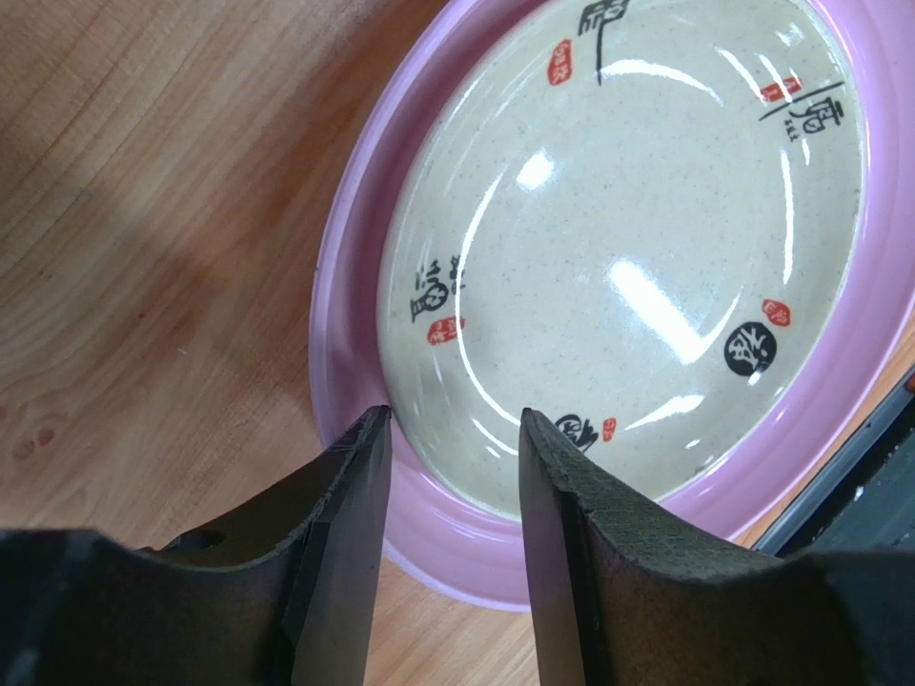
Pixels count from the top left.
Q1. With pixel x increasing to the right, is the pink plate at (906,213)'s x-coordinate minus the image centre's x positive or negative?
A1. positive

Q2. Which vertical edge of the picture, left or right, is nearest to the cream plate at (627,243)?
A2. right

